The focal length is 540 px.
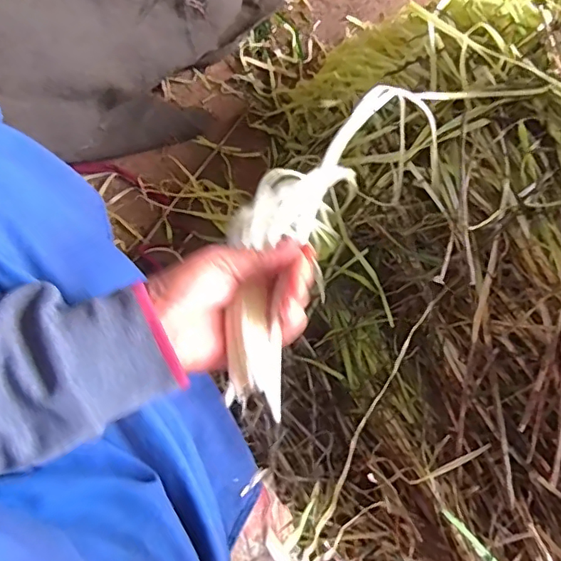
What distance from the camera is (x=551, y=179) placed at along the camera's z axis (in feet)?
1.575

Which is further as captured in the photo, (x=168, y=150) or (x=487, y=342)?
(x=168, y=150)

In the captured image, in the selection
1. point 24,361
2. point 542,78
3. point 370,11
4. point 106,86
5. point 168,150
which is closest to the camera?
point 24,361

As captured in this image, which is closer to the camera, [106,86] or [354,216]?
[354,216]

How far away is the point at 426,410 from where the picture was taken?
1.950 feet

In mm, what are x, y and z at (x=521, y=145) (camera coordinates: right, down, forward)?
(220, -123, 492)

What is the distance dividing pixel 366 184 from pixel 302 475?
365 mm

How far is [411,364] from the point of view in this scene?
23.46 inches

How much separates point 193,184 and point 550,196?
0.502 meters

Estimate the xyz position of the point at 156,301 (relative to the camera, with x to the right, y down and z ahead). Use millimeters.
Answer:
(-79, 13, 346)

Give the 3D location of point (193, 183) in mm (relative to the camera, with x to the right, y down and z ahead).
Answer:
(-131, -146, 811)

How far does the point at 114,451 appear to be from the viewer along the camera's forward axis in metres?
0.415

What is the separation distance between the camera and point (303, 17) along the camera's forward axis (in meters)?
0.927

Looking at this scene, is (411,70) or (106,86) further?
(106,86)

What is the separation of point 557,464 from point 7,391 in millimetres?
477

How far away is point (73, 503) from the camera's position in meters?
0.376

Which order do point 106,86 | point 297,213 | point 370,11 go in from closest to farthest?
1. point 297,213
2. point 106,86
3. point 370,11

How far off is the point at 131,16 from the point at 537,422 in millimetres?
681

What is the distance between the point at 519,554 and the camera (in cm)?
55.4

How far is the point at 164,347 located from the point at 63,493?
0.132 metres

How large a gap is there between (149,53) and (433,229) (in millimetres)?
480

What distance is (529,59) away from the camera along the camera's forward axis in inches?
20.30

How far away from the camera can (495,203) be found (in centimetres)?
51.0
